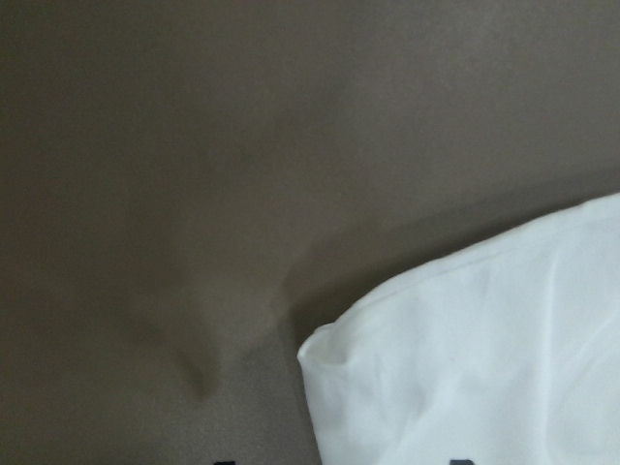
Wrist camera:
Find the distance between pixel (399, 143) and pixel (340, 170). (in inches)
1.0 in
How far is pixel (527, 429) located from pixel (534, 31), in inches?
6.7 in
Distance from pixel (510, 105) to pixel (252, 295), in inches?
4.9 in
Pixel (399, 143) — depth, in inches?
6.6 in
